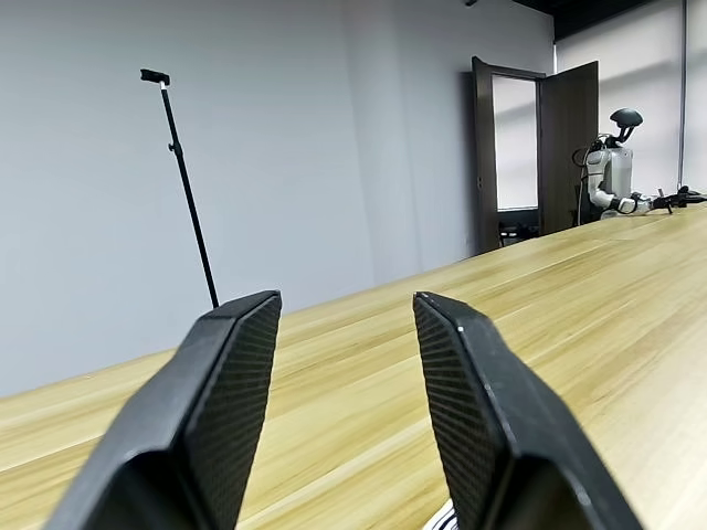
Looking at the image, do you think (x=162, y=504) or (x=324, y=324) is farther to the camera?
(x=324, y=324)

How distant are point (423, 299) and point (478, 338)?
2.5cm

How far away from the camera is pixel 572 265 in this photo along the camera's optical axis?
939 millimetres

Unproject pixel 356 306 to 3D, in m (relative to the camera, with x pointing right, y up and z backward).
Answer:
(-0.003, -0.062, -0.858)

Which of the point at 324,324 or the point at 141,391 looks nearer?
the point at 141,391

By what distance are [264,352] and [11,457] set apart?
0.607 metres

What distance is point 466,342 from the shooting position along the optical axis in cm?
6.6

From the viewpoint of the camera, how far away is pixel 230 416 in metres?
0.064

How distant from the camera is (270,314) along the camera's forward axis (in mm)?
90

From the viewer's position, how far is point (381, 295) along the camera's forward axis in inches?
36.47

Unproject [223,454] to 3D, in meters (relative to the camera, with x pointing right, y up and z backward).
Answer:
(-0.025, -0.032, -0.062)

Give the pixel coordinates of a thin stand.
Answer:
(182,177)

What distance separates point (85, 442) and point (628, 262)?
1.200 m

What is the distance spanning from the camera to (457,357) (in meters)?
0.065

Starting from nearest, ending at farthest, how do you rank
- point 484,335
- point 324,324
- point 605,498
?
point 605,498, point 484,335, point 324,324

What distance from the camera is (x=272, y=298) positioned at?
0.303ft

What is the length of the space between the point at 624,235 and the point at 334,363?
4.081 ft

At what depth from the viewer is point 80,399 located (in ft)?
1.929
